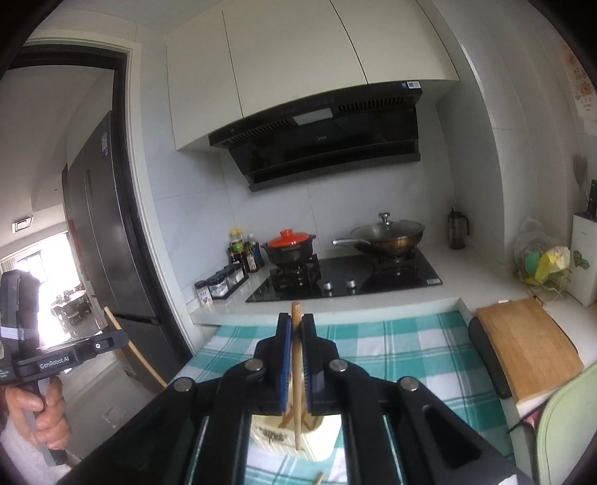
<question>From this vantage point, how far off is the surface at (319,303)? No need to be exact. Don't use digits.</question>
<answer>Seventy-seven centimetres.</answer>
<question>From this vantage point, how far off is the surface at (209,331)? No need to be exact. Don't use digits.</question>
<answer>Ninety centimetres.</answer>
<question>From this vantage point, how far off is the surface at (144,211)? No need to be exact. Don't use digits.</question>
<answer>Seventy-three centimetres.</answer>
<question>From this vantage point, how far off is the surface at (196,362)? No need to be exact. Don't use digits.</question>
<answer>Sixty-three centimetres.</answer>
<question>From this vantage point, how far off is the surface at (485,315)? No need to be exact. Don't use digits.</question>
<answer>Forty-two centimetres.</answer>
